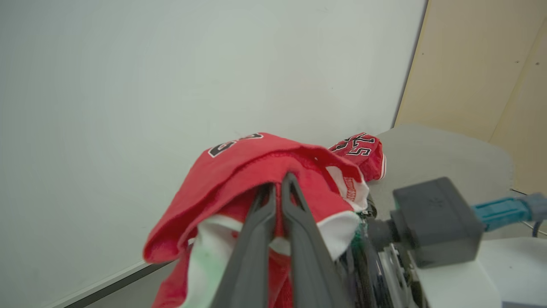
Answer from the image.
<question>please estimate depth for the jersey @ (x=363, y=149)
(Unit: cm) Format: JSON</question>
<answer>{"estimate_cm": 57.6}</answer>
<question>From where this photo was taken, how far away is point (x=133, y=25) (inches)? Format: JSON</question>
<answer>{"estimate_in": 18.2}</answer>
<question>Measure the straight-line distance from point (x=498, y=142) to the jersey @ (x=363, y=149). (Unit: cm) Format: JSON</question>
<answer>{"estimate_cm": 123.4}</answer>
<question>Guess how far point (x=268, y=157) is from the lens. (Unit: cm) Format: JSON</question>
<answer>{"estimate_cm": 11.1}</answer>
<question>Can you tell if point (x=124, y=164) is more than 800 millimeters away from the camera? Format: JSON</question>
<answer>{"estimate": false}</answer>
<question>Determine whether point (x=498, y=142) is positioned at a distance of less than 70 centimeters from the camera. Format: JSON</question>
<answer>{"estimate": false}</answer>
